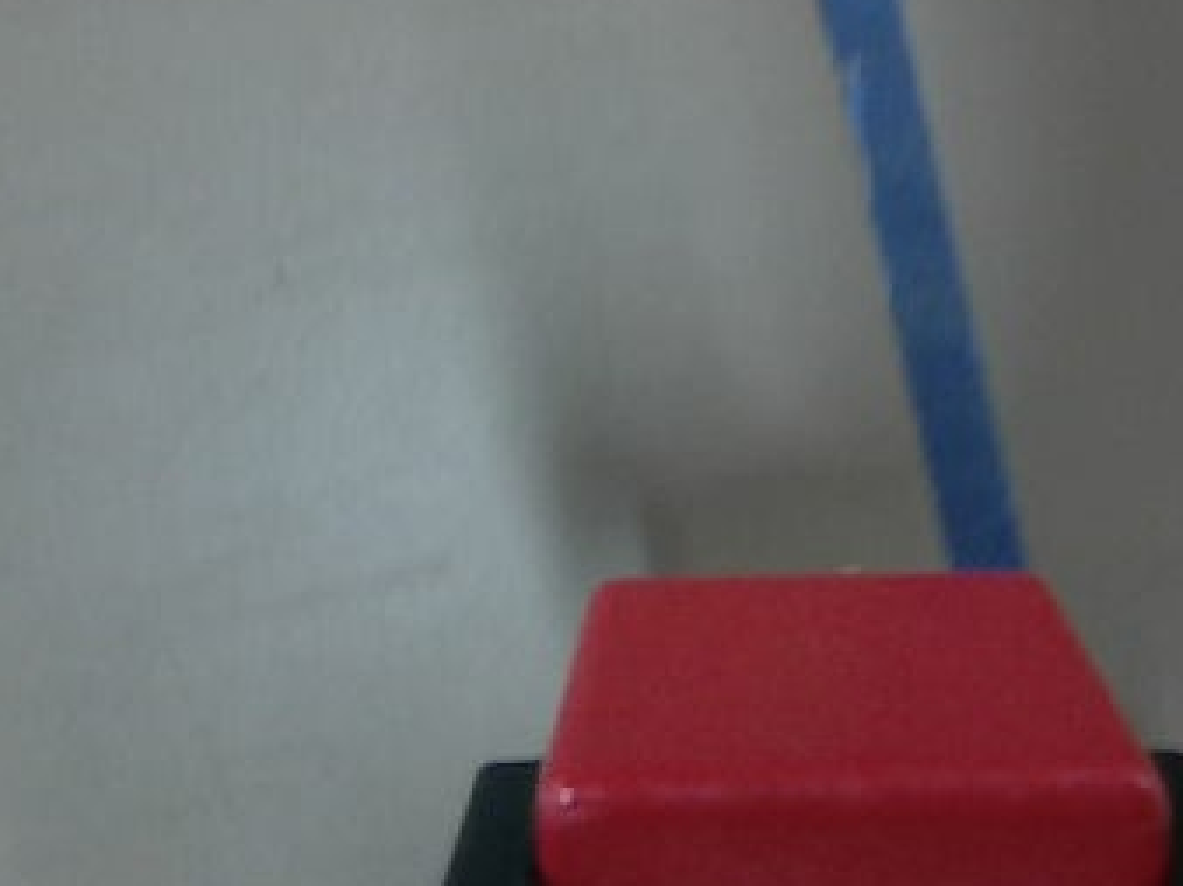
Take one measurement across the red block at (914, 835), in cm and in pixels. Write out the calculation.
Actual size ≈ 4.8 cm
Edge pixels: (540, 835), (1167, 835)
Size in pixels = 1167 - 540 = 627 px
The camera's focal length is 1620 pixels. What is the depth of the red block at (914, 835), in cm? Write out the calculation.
Depth = focal length * actual size / size in pixels = 1620 * 4.8 / 627 = 12.4 cm
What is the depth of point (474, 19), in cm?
19.1
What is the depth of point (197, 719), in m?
0.201
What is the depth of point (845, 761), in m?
0.128
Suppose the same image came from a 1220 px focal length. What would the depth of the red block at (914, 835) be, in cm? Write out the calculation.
Depth = focal length * actual size / size in pixels = 1220 * 4.8 / 627 = 9.3 cm
